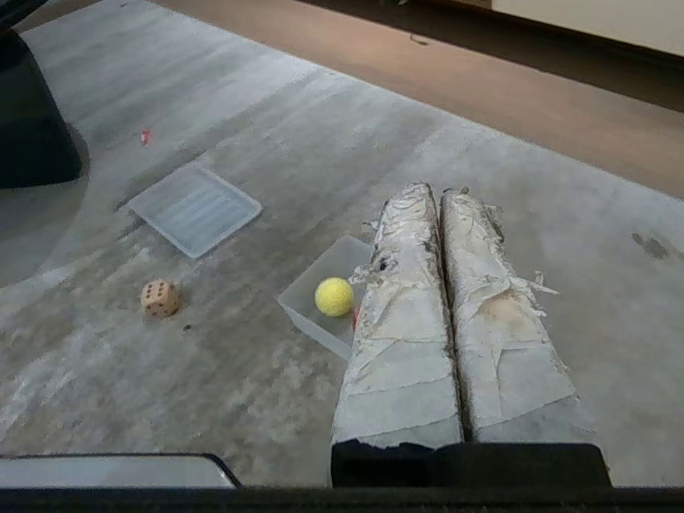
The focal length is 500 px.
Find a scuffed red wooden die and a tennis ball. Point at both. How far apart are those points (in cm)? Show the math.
Scuffed red wooden die: pixel (160, 293), depth ≈ 90.2 cm
Tennis ball: pixel (333, 293), depth ≈ 86.3 cm
Gap in the image plane ≈ 31.7 cm
Depth gap = 90.2 - 86.3 = 3.9 cm
Straight-line distance = √(gap in the image plane² + depth gap²) = √(31.7² + 3.9²) = 31.9 cm
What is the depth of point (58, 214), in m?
1.156
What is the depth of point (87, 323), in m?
0.932
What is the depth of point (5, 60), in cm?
100.9
